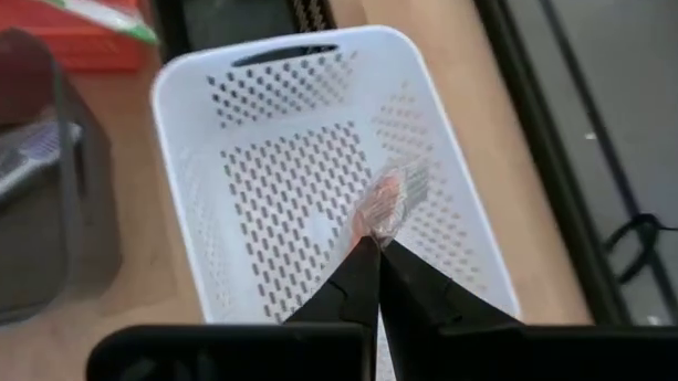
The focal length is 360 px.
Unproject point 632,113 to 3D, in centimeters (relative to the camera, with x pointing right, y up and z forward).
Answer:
(124.3, 32.8, 149.5)

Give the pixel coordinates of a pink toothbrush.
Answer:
(393, 201)

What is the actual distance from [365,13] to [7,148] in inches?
10.64

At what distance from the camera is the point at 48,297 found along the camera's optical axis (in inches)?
8.25

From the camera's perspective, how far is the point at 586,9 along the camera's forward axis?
5.226 feet

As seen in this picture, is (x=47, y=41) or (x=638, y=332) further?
(x=47, y=41)

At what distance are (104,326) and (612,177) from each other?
1696mm

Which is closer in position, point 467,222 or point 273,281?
point 467,222

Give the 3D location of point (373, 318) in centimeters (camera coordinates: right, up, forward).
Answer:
(0.6, -2.2, 6.1)

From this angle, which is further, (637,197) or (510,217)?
(637,197)

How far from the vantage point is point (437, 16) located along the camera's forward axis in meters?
0.325

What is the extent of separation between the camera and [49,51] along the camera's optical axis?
6.67 inches

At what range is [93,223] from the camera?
0.182 m

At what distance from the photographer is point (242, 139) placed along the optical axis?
0.256 metres

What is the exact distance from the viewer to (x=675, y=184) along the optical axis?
4.737 ft

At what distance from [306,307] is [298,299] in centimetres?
18.1

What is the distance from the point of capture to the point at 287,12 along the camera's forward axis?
0.291 m

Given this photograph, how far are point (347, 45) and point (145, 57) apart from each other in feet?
0.514
